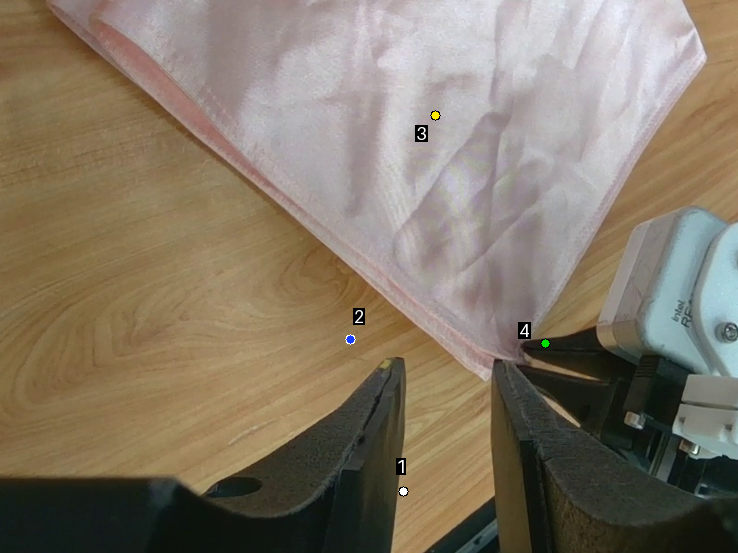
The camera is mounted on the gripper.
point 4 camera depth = 11.2 inches
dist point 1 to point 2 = 3.6 inches
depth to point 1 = 11.5 inches
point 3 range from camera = 10.3 inches
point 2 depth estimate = 10.2 inches
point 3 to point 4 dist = 4.8 inches
